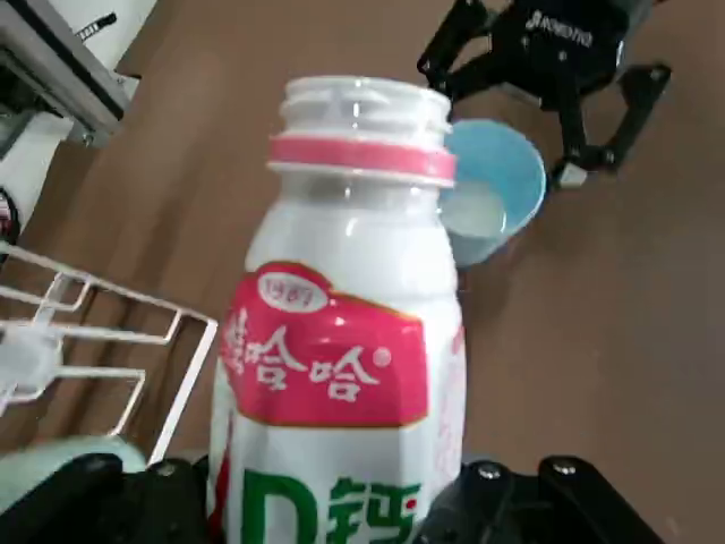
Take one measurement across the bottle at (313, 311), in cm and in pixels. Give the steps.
Real size ≈ 4.5 cm
Edge pixels: (232, 307), (460, 319)
Size in the image = √((460 - 232)² + (319 - 307)²) = 228 px
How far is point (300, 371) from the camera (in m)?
0.077
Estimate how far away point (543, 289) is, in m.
0.316
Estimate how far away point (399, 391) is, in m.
0.078
